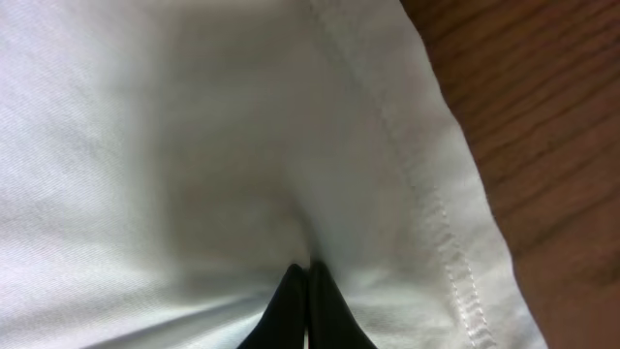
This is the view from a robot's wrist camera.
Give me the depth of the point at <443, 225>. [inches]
3.6

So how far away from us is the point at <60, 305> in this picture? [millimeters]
98

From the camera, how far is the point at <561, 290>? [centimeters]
9.8

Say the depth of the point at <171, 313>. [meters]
0.099

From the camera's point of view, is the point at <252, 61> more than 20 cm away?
nope

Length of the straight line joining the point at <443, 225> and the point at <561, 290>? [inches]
1.8

